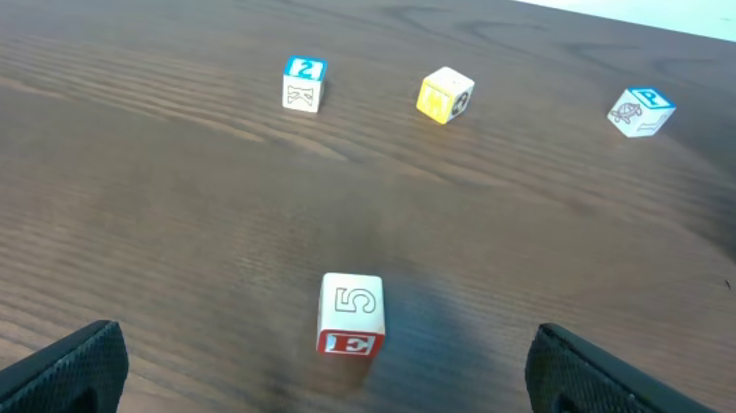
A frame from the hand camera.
**Question:** Between the yellow block at (444, 93) and the blue-and-white block at (640, 109), what's the distance?
**Answer:** 16.5 cm.

**Question:** would the yellow block at (444, 93) be more than 8.6 cm across
**Answer:** Nope.

